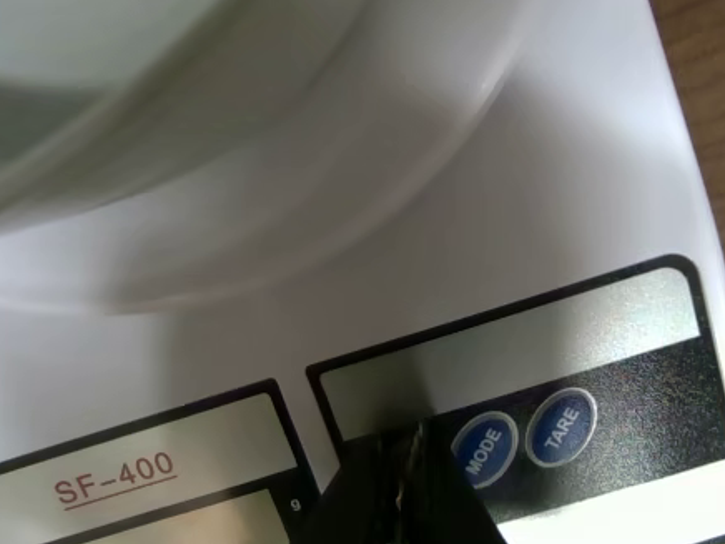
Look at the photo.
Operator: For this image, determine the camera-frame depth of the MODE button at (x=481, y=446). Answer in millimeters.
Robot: ~93 mm
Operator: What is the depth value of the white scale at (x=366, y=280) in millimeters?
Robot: ~91 mm
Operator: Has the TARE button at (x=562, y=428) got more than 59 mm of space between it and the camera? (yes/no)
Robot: yes
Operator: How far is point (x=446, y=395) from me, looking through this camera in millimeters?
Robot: ~92 mm
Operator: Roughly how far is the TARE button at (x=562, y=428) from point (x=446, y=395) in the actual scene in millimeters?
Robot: ~21 mm
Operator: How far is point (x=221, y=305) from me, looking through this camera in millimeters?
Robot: ~93 mm
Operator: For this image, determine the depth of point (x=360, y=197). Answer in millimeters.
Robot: ~88 mm
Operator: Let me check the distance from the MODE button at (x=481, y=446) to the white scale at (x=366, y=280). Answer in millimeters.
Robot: ~36 mm
